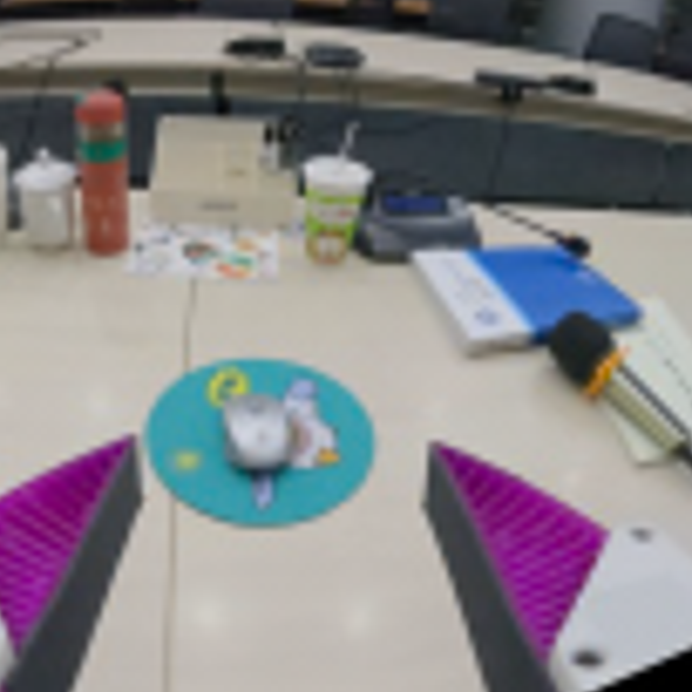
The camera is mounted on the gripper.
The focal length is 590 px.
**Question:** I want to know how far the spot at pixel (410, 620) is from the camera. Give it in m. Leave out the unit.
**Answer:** 0.44

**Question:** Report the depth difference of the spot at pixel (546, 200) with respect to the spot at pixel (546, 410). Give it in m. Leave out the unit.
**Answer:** 2.49

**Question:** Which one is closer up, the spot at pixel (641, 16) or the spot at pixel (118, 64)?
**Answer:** spot at pixel (118, 64)

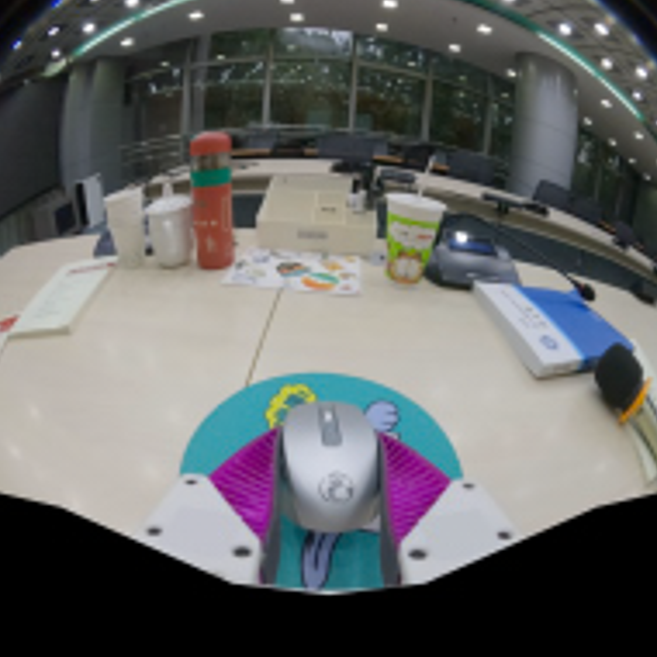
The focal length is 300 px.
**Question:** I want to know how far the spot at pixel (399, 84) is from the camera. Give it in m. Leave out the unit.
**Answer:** 3.74

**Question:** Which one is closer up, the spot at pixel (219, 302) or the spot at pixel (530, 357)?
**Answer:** spot at pixel (530, 357)

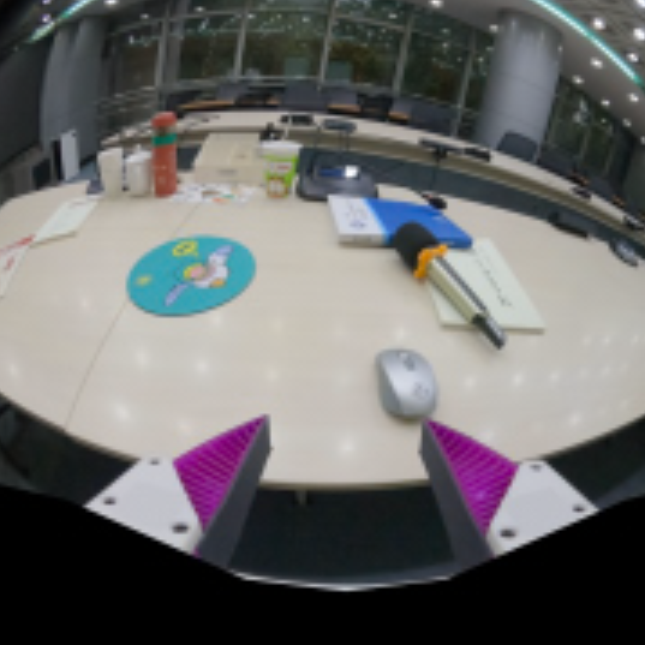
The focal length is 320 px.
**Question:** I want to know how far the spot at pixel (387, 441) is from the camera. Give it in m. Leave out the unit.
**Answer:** 0.30

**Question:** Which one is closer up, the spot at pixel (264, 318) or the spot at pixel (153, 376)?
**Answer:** spot at pixel (153, 376)

